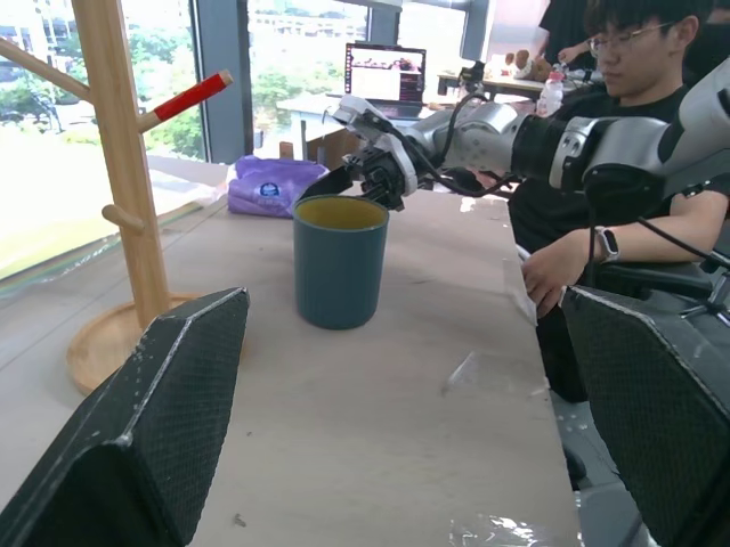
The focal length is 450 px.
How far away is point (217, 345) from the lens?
8.2cm

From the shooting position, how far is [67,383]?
0.305 meters

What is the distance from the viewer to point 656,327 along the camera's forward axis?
0.234 ft

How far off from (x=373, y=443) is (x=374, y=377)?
0.060 meters

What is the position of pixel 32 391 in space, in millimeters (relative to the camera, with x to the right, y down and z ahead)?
(-220, 77, 296)

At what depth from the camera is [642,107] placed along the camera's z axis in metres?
0.843

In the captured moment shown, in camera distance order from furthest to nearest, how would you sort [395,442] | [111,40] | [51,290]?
[51,290] → [395,442] → [111,40]

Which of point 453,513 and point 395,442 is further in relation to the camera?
point 395,442

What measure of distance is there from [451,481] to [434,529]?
0.033m

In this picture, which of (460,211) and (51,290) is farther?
(460,211)

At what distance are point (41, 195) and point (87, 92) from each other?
36.5 cm

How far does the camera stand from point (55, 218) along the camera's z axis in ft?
1.593

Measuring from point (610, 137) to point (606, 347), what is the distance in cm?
34.3

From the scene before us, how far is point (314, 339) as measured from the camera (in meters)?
0.367

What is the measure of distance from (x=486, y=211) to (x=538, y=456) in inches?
17.78

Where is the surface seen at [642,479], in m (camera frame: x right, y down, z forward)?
(0.045, 0.033, 0.073)

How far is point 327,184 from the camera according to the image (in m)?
0.461

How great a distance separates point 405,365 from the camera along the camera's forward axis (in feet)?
1.136

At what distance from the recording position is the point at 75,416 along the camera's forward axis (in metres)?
0.061

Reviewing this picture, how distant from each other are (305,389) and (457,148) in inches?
11.03

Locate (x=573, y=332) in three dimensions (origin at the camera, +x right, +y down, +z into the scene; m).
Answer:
(0.045, 0.012, 0.097)

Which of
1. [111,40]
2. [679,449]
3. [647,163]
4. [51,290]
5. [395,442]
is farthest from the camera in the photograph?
[51,290]

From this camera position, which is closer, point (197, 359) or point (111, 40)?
point (197, 359)
